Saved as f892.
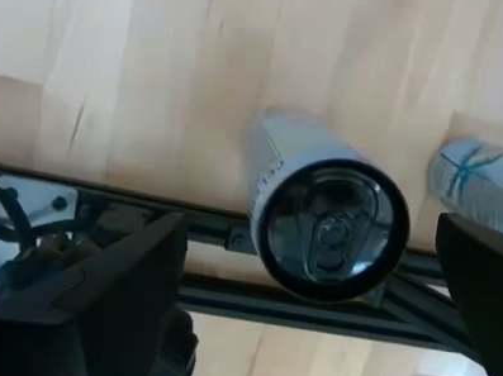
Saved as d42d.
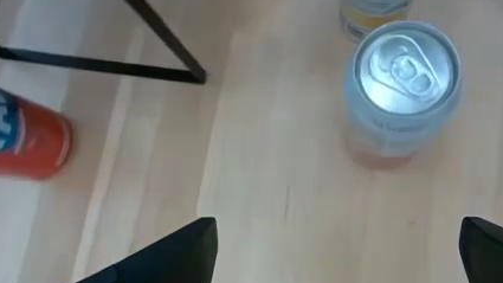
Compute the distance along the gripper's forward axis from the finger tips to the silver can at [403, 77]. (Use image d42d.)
10 centimetres

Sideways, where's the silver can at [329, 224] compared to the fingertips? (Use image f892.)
1 centimetre to the right

